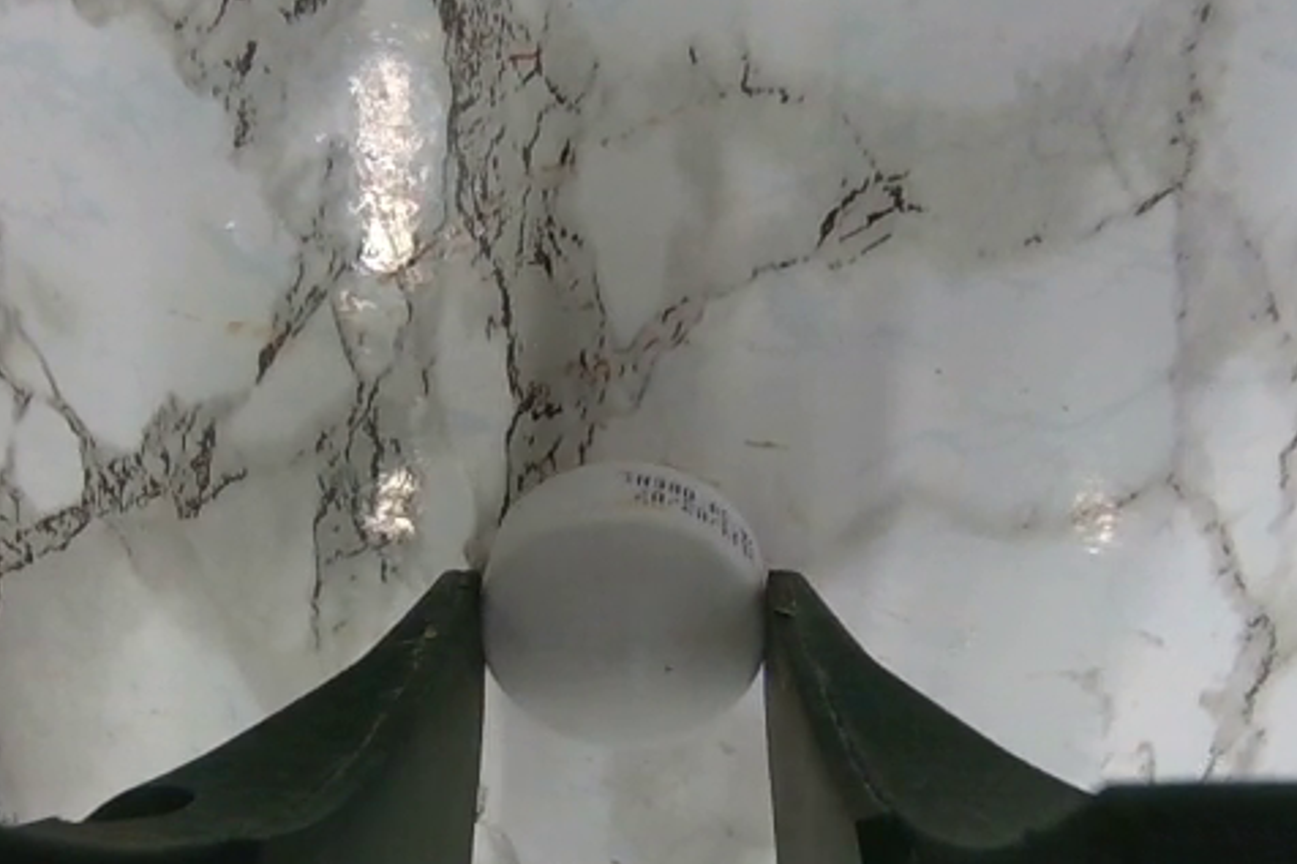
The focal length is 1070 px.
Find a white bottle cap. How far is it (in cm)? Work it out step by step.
Location: (625, 576)
Endpoints: (623, 464), (623, 742)
Size in pixels = 742 - 464 = 278 px
Actual size ≈ 3.8 cm
Depth = focal length * actual size / size in pixels = 1070 * 3.8 / 278 = 14.6 cm
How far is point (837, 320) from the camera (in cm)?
13.9
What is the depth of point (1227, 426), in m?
0.145
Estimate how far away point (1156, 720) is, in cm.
16.7
